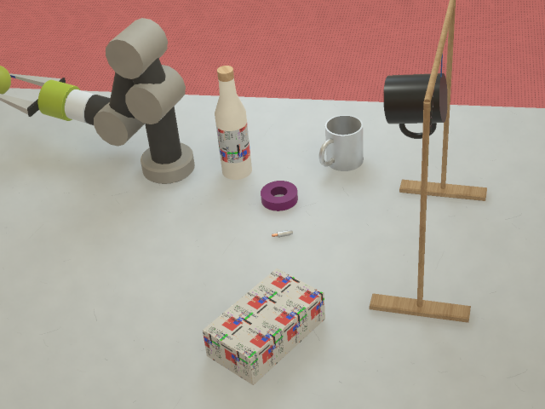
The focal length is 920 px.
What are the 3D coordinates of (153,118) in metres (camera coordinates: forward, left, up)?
(1.730, 0.223, 0.162)

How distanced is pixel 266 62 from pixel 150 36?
1969 mm

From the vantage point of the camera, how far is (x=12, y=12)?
4.151 m

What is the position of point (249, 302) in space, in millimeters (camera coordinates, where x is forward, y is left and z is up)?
(1459, 36, -154)

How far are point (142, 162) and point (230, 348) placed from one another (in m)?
0.568

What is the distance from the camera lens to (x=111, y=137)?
183.3 centimetres

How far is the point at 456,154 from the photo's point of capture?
1830 mm

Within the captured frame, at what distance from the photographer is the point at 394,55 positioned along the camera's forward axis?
3.594m

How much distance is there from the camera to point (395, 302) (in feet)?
4.924

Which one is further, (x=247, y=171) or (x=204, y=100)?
(x=204, y=100)

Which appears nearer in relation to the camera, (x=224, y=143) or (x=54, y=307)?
(x=54, y=307)

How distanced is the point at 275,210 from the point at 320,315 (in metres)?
0.307

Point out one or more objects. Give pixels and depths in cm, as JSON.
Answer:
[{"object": "bottle", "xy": [232, 128], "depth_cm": 174.3}, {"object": "mug", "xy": [410, 100], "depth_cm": 143.2}]

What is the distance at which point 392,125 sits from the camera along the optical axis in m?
1.927

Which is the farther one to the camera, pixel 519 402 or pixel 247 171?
pixel 247 171

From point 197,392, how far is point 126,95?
0.610 m

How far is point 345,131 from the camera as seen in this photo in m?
1.840

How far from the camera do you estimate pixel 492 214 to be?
5.504 ft
